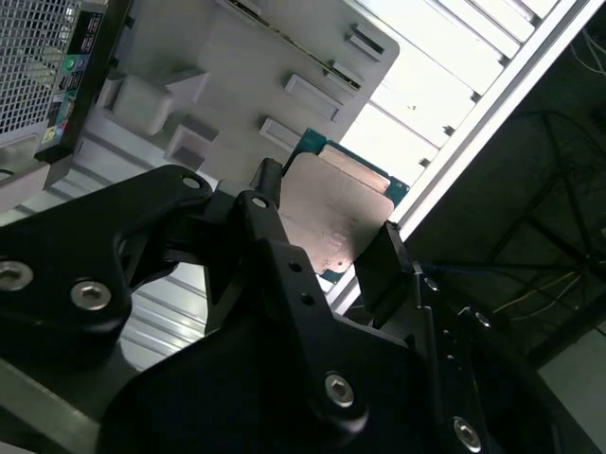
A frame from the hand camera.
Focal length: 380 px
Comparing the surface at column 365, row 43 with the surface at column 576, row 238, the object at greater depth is the surface at column 576, row 238.
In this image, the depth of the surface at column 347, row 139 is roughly 39 centimeters.
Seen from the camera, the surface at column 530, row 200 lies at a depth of 128 centimeters.
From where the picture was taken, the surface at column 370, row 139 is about 39 centimeters away.
